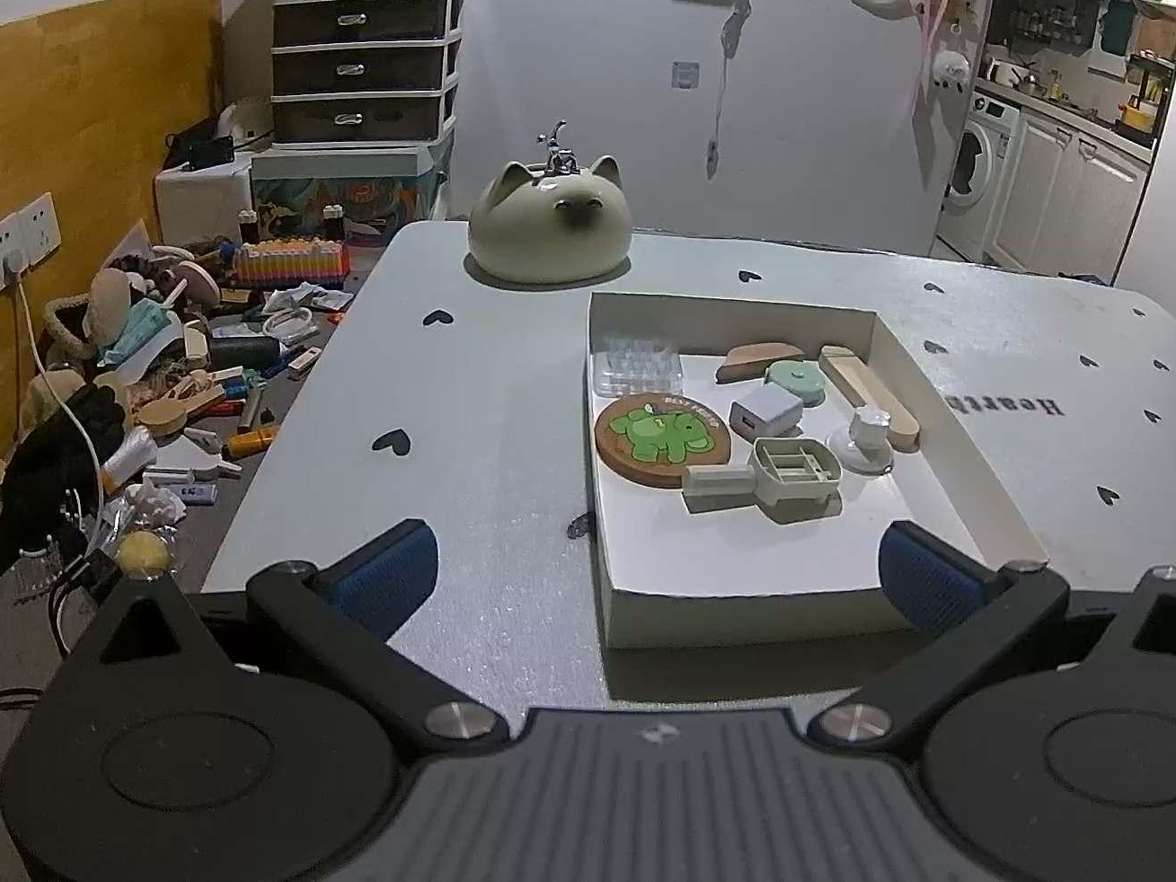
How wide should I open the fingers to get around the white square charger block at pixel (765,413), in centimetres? 5.0 centimetres
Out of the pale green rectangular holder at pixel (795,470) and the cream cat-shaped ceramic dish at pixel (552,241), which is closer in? the pale green rectangular holder
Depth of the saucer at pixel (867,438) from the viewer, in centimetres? 46.4 centimetres
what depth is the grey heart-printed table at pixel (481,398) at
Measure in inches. 19.4 inches
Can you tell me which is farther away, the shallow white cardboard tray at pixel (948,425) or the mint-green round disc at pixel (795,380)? the mint-green round disc
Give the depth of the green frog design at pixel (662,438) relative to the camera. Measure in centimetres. 46.1 centimetres
